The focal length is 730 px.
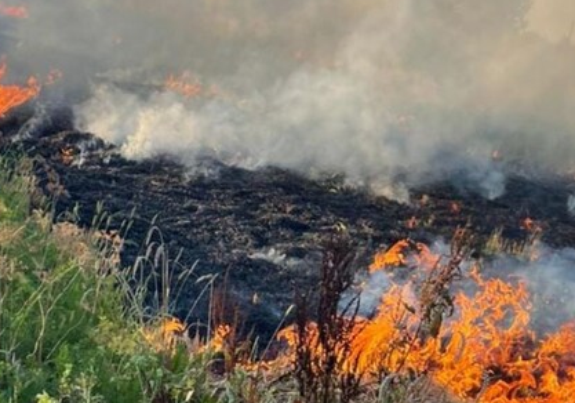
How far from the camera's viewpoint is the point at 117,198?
10070 millimetres

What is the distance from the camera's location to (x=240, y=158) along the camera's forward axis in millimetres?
12841

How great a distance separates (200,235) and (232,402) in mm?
5936

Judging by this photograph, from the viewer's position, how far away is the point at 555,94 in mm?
24208

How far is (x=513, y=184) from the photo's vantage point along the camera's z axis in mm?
15237

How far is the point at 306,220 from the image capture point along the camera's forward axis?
1077cm

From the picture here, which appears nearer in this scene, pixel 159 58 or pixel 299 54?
pixel 159 58

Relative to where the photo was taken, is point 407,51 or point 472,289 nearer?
point 472,289

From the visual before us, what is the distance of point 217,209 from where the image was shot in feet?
34.2

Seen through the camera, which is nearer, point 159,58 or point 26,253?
point 26,253

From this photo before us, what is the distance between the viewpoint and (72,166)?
11.0 meters

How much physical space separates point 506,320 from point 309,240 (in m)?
2.80

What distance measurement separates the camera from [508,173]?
1599 cm

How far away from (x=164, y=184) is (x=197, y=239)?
195 centimetres

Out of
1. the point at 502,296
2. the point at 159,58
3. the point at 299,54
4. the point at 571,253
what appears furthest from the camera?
the point at 299,54

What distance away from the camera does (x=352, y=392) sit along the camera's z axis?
3.49m

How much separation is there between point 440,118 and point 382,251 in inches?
387

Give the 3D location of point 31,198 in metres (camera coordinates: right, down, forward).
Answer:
(-2.77, -0.04, 7.79)

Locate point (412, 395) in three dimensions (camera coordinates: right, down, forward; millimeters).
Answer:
(608, 941, 3577)

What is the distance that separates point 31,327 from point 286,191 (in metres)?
7.86

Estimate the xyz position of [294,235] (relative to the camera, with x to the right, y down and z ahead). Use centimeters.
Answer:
(9, 47, 1017)

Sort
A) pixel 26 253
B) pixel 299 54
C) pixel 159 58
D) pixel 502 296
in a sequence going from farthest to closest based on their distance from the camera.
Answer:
pixel 299 54 → pixel 159 58 → pixel 502 296 → pixel 26 253

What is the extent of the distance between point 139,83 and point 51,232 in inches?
435
